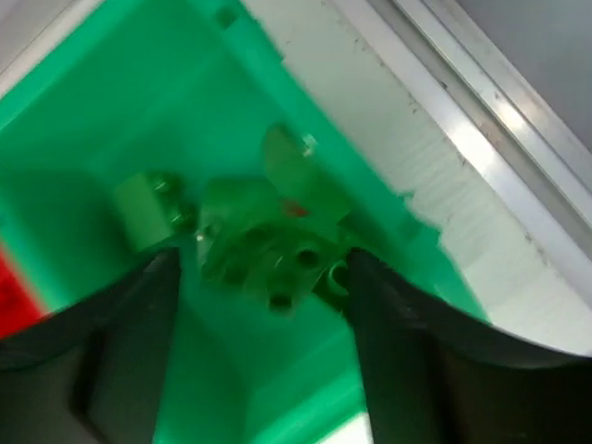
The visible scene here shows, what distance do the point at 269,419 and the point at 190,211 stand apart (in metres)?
0.097

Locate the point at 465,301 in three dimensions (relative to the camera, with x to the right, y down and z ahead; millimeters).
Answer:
(53, 25, 159)

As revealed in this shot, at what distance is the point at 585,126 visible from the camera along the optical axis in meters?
0.217

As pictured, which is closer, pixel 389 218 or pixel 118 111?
pixel 389 218

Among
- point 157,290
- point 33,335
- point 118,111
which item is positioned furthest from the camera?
point 118,111

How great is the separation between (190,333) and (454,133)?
0.499 feet

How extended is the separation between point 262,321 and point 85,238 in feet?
0.305

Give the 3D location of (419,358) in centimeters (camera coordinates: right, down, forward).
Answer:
(2.0, 2.2, 8.2)

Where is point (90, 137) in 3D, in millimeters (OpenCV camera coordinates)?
(-93, -38, 215)

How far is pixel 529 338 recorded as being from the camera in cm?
23.1

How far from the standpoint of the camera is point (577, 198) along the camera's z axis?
230 mm

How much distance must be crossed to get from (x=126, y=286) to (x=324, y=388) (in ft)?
0.379

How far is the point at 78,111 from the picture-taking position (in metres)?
0.190

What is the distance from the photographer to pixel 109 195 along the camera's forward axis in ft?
0.771

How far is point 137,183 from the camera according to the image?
8.50 inches

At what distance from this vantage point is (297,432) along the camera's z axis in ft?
0.660

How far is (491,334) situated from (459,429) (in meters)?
0.023

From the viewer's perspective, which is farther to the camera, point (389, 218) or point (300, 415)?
point (300, 415)

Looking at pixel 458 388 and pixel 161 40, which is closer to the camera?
pixel 458 388

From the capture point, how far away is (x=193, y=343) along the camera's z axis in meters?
0.224

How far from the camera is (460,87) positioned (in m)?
0.232

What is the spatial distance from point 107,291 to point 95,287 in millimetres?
87

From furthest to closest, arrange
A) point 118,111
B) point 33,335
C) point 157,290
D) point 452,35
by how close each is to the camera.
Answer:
1. point 452,35
2. point 118,111
3. point 157,290
4. point 33,335
